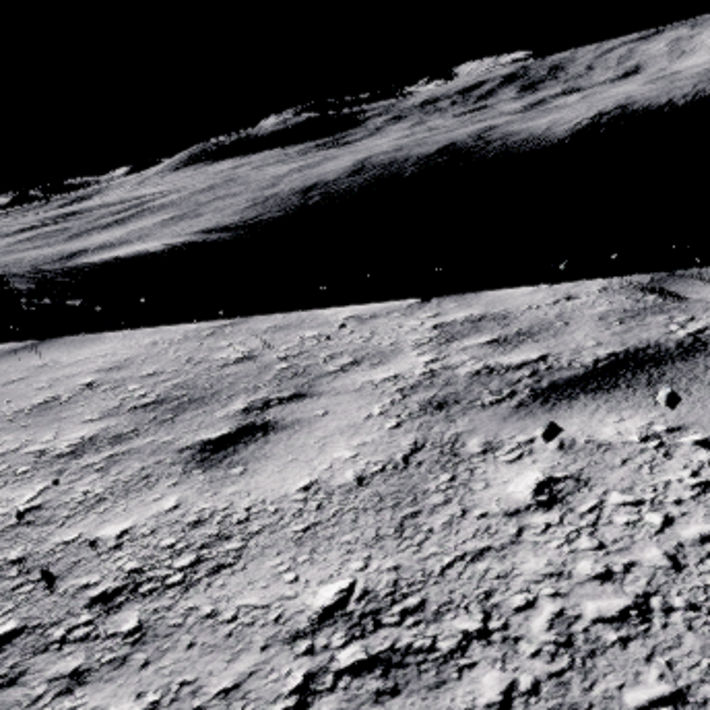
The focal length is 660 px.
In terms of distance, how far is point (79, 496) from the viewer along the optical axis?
1980 mm

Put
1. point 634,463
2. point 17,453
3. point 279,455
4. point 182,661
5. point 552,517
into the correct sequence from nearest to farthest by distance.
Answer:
point 182,661
point 552,517
point 634,463
point 279,455
point 17,453

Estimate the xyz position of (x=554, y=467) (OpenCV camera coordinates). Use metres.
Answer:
(0.48, 0.28, 1.65)

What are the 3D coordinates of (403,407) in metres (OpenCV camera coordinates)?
(0.16, 0.18, 2.29)

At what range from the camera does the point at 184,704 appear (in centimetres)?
103

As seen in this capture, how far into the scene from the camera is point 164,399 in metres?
2.95

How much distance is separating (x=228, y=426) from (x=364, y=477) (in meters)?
0.83

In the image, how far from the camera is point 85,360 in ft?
12.9

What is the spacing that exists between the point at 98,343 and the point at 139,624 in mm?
3380

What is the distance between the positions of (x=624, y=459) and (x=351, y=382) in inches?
50.5

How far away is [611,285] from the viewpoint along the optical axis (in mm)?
3682

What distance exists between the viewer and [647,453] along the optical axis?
1644 mm

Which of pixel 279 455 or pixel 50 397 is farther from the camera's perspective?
pixel 50 397

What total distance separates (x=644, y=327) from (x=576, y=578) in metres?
1.85

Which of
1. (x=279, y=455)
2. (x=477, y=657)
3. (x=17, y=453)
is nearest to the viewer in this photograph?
(x=477, y=657)

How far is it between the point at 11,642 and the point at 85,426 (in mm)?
1587

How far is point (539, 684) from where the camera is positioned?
97cm

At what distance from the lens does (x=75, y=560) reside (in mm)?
1569

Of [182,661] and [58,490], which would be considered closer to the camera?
[182,661]

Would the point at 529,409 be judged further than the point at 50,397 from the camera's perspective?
No

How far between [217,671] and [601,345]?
6.61ft

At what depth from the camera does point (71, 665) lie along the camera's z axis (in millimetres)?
1168

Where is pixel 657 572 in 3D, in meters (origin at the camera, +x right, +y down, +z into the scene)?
(0.52, 0.38, 1.18)
